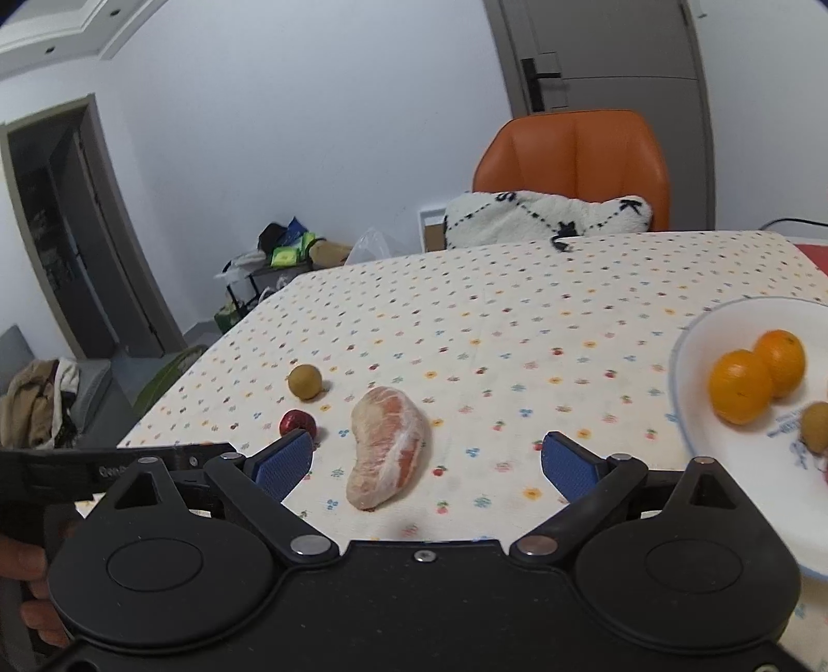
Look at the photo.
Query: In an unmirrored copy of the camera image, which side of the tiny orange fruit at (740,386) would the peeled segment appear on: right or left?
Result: left
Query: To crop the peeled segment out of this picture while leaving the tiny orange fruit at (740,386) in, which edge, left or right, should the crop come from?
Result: left
